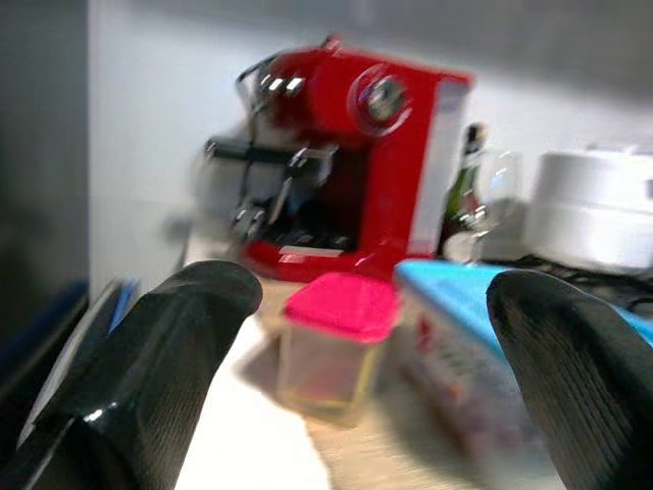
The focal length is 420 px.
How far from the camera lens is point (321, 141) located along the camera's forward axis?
500mm

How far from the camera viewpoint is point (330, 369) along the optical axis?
0.796 feet

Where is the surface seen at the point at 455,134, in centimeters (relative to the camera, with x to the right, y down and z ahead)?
(15.6, -14.1, 52.2)

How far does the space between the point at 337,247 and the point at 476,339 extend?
1.077 ft

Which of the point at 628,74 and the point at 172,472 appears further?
the point at 628,74

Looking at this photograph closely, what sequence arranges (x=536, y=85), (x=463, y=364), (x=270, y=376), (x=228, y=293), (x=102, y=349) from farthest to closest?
(x=536, y=85) > (x=270, y=376) > (x=463, y=364) > (x=228, y=293) > (x=102, y=349)

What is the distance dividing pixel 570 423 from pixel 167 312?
0.224 ft

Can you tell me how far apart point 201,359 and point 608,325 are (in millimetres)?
68

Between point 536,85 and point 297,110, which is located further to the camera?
point 536,85

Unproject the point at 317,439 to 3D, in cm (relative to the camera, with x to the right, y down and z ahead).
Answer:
(-0.7, 10.5, 23.1)

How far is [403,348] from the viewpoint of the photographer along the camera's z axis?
0.293 m

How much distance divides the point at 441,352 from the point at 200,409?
19.0 cm

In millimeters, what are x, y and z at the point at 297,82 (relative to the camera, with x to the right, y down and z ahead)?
(-35, -178, 451)

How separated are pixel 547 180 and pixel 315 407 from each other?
0.559m

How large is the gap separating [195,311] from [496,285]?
6.8 centimetres

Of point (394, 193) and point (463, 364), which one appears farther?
point (394, 193)

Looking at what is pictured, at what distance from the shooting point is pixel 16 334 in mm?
365

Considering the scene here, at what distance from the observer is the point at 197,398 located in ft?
0.245

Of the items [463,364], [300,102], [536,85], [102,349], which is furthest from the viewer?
[536,85]

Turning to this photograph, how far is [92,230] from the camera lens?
0.614 m

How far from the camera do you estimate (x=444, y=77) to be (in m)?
0.482

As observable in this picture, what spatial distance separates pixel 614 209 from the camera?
588 millimetres

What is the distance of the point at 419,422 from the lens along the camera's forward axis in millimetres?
252
